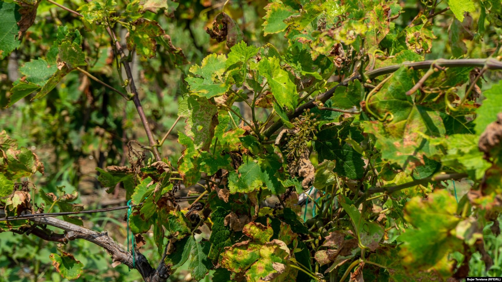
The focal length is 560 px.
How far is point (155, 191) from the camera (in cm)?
82.9
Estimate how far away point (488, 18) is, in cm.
89.9
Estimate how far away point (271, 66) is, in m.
0.75
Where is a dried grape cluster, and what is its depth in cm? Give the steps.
Location: (301, 135)
Edges: (287, 162), (311, 113)
Size in pixels = sqrt((311 - 287)^2 + (162 - 113)^2) = 55 px
True size: about 7.4 cm
Depth = focal length * true size / size in pixels = 560 * 7.4 / 55 = 75.3 cm
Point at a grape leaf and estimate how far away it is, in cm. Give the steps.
Location: (430, 227)
Edges: (425, 269), (437, 189)
Size in pixels = sqrt((437 - 425)^2 + (269 - 189)^2) = 81 px
True size: about 8.5 cm
Depth = focal length * true size / size in pixels = 560 * 8.5 / 81 = 58.8 cm
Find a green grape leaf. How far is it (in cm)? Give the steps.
Location: (403, 122)
Edges: (394, 73), (413, 167)
Size in pixels = sqrt((413 - 394)^2 + (167 - 73)^2) = 96 px
True size: about 11.3 cm
Depth = focal length * true size / size in pixels = 560 * 11.3 / 96 = 65.9 cm
